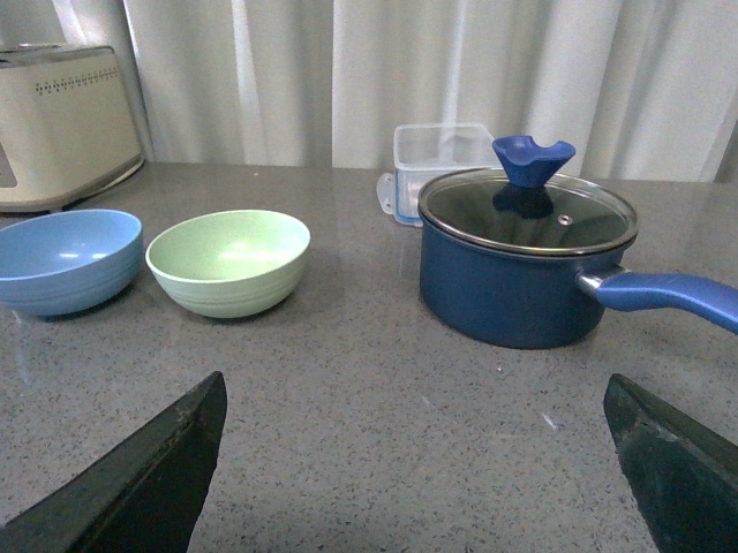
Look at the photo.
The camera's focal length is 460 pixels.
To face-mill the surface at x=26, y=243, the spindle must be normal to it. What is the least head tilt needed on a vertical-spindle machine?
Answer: ~60°.
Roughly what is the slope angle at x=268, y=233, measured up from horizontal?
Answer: ~68°.
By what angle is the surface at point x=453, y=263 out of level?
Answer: ~85°.
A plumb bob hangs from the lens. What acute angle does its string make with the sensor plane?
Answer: ~30°.
